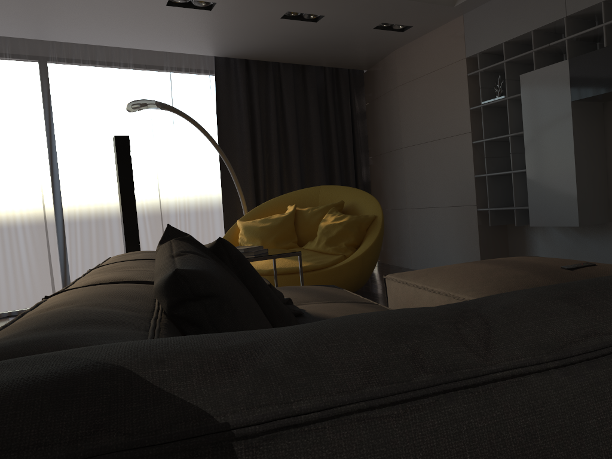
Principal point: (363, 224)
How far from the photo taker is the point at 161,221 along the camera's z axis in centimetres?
577

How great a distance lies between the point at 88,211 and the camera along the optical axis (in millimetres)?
5329

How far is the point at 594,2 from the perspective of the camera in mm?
3768

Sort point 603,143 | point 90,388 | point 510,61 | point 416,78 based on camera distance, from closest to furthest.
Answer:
point 90,388
point 603,143
point 510,61
point 416,78

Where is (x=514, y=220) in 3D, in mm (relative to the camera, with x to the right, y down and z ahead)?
(1442, -33, 5040)

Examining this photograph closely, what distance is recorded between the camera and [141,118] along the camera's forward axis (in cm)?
568

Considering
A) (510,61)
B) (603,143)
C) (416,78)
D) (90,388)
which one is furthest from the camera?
(416,78)

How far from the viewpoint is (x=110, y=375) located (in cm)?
42

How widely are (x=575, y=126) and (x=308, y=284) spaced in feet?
7.79

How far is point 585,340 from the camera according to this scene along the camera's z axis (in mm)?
526

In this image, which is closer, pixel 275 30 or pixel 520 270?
pixel 520 270

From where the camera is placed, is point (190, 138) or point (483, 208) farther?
point (190, 138)

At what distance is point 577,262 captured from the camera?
270cm

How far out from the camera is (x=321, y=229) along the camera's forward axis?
14.2ft

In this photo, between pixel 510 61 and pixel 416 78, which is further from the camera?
pixel 416 78

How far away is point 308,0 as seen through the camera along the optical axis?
4306 mm

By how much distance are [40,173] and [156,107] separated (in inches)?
66.3

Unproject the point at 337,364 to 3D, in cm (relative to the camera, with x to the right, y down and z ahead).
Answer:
(-2, 12, 46)

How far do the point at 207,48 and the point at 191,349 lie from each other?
17.8 feet

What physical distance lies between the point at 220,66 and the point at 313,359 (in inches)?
233

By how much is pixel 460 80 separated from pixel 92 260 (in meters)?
4.10

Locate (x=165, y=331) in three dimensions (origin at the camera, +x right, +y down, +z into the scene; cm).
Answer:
(-30, 16, 80)

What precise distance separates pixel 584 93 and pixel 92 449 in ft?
13.6
